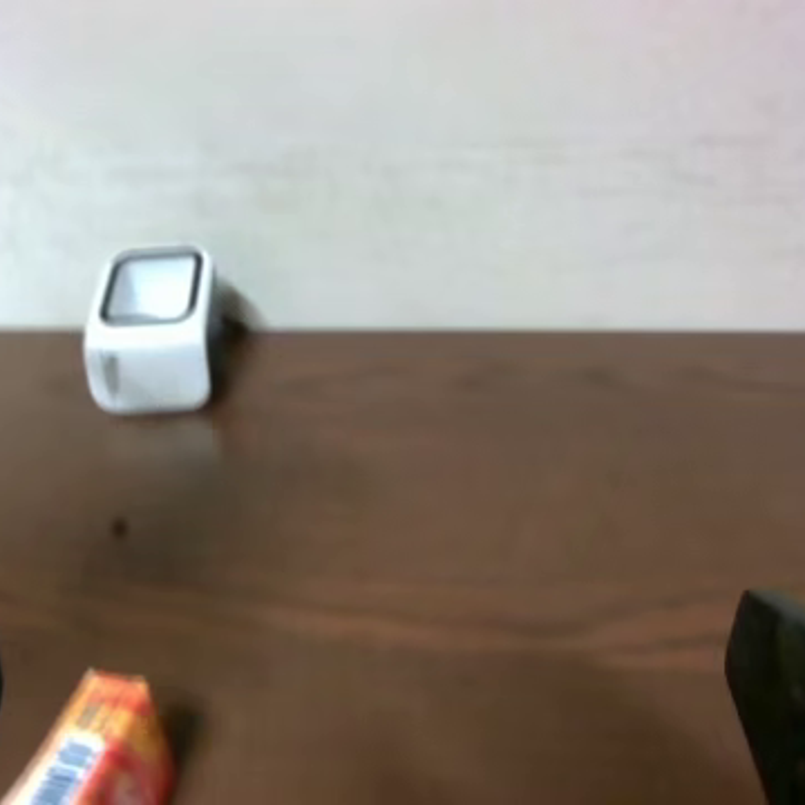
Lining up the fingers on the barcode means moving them 3.5 inches left and 5.2 inches down.
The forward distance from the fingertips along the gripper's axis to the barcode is 3.6 inches.
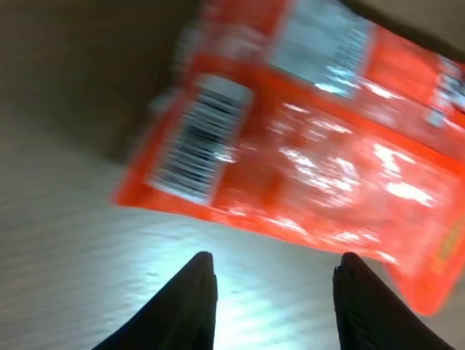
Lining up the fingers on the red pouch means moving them 0.9 inches right and 0.5 inches up.
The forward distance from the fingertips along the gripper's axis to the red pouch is 1.8 inches.
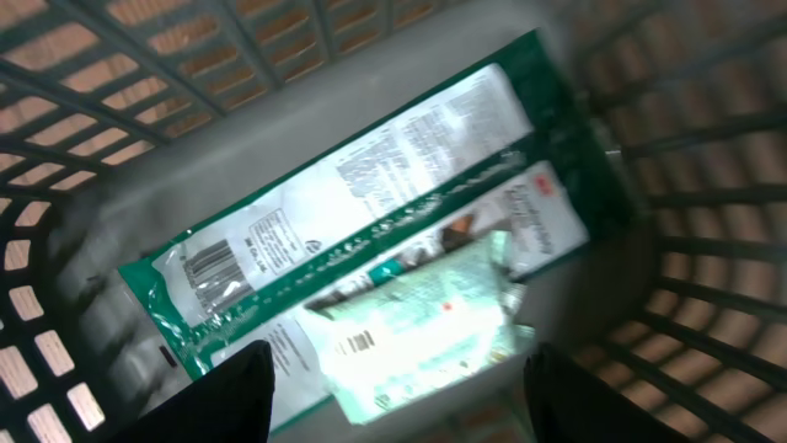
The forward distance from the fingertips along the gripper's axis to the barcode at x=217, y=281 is 5.1 inches.
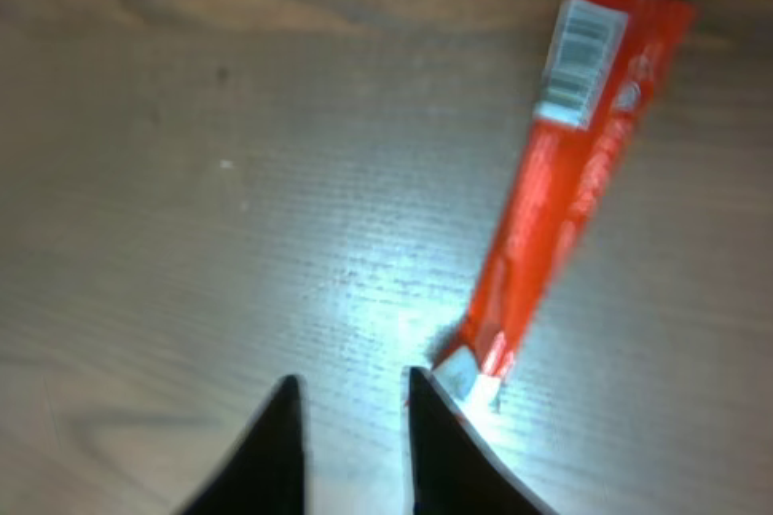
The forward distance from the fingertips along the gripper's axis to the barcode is 3.5 inches.
